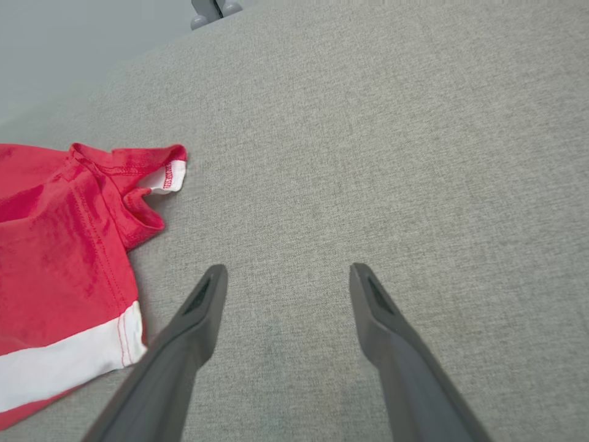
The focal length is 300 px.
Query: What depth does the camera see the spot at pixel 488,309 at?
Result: 5 in, roughly.
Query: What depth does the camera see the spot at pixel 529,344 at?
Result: 5 in, roughly.
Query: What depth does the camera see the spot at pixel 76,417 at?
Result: 6 in, roughly.
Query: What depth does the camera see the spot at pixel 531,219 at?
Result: 6 in, roughly.
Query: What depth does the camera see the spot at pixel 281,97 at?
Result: 9 in, roughly.
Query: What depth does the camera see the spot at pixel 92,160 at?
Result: 8 in, roughly.
